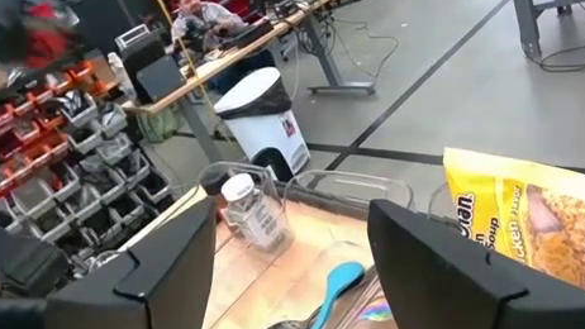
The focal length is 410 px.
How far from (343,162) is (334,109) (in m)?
0.788

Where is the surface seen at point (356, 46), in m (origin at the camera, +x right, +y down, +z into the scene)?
(0.626, -1.186, 4.127)

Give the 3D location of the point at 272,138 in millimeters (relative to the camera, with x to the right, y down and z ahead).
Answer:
(-118, -148, 2318)

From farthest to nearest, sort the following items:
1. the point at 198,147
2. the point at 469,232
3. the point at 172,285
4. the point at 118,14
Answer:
the point at 118,14
the point at 198,147
the point at 469,232
the point at 172,285

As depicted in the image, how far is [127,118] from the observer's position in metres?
2.164

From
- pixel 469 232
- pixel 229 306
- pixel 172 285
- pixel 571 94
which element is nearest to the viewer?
pixel 172 285

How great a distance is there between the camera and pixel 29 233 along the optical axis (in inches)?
75.08

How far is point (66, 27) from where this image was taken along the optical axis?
317mm

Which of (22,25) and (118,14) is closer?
(22,25)

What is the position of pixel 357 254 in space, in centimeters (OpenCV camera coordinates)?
(7.8, 11.0, 51.8)

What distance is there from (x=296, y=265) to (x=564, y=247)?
31.8cm

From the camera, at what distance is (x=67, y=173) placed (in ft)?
6.566

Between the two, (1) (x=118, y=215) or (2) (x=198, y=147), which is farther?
(2) (x=198, y=147)

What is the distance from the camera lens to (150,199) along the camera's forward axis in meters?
2.252

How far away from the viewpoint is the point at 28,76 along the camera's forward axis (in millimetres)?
1852

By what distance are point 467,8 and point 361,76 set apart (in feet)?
4.015

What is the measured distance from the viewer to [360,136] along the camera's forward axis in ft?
8.599

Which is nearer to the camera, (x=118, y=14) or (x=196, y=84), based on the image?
(x=196, y=84)

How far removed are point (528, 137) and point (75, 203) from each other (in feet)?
7.259

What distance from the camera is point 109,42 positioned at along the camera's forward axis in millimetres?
4282

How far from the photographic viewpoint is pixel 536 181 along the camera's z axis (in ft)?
1.029

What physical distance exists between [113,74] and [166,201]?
2.629 ft

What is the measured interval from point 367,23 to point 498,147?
3034 millimetres
